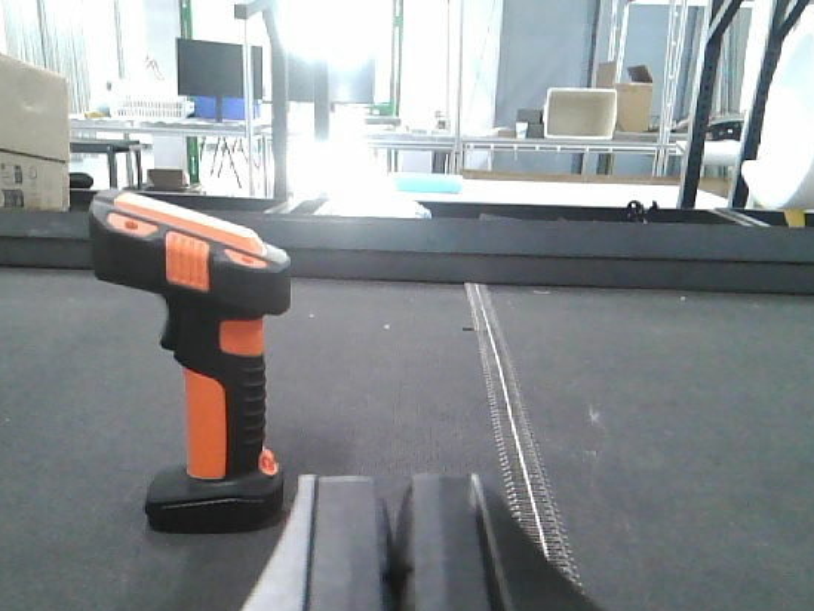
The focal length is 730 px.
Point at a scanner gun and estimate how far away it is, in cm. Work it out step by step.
Pixel: (206, 372)
Opposite edges: (188, 209), (202, 529)
Span in pixels = sqrt((202 - 188)^2 + (529 - 209)^2) = 320 px
Physical span ≈ 17.6 cm
Depth = focal length * physical span / span in pixels = 730 * 17.6 / 320 = 40.2 cm
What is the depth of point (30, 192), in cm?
114.0
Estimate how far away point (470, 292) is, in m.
0.94
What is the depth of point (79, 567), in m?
0.38
